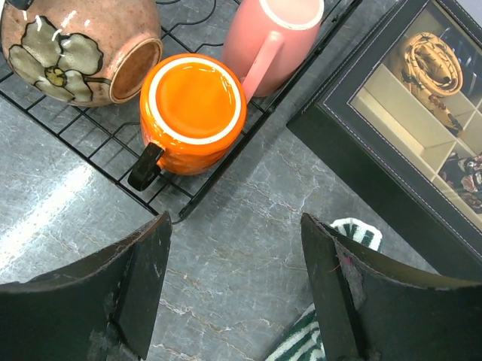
If I tell a helper to swap the pink mug near <272, 34> with the orange mug near <193, 99>, in which direction would they carry the pink mug near <272, 34> across the image, right or left?
A: left
B: right
A
If the photo were rotated 90 degrees clockwise, would the pink mug near <272, 34> appear below or above the orange mug near <193, 99>?
A: above
B: below
B
With scissors working up from the picture's bottom, which of the pink mug near <272, 34> or the orange mug near <193, 99> do they reach first?
A: the orange mug
B: the pink mug
A
